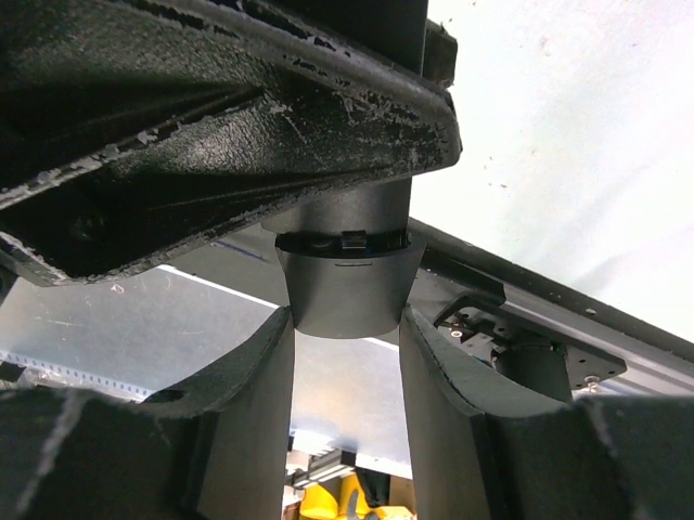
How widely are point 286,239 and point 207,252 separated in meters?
0.257

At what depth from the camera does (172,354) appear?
0.535 m

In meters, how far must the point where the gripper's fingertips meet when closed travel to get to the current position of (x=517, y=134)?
0.171

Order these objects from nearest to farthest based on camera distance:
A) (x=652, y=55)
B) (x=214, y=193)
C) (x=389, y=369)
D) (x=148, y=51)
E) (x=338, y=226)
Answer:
1. (x=148, y=51)
2. (x=214, y=193)
3. (x=338, y=226)
4. (x=652, y=55)
5. (x=389, y=369)

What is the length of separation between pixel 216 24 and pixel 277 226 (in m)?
0.065

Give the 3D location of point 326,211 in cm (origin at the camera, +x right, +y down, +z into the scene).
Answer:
(-0.7, -1.4, 11.3)

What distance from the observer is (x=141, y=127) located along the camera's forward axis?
72 mm

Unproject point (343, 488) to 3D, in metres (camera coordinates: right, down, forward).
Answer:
(-0.016, 0.435, 0.814)

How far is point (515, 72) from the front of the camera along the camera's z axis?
8.78 inches

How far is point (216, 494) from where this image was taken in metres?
0.063

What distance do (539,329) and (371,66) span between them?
375 millimetres

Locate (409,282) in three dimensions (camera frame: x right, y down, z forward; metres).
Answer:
(0.019, 0.006, 0.138)

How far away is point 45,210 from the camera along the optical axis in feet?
0.267

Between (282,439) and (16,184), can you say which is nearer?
(16,184)

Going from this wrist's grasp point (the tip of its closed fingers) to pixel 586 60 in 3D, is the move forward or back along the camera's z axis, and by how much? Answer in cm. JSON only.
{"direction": "forward", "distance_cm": 6.4}

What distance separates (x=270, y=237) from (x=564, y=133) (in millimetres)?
216

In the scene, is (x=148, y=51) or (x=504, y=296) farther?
(x=504, y=296)

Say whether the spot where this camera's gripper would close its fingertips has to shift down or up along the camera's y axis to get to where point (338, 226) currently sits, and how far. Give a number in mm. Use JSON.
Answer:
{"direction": "up", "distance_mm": 27}

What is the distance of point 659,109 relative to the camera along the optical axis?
0.751 feet

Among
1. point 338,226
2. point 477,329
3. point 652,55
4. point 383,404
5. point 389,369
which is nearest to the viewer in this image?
point 338,226

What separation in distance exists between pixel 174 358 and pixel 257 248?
28.0cm

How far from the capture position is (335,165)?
8.1cm

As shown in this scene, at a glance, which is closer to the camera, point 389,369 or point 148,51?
point 148,51

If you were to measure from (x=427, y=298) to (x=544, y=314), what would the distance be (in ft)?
0.359

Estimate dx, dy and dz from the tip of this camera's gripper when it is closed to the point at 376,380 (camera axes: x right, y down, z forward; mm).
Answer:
(32, 130, 379)

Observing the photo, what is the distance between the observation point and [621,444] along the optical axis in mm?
31

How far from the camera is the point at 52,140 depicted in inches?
2.91
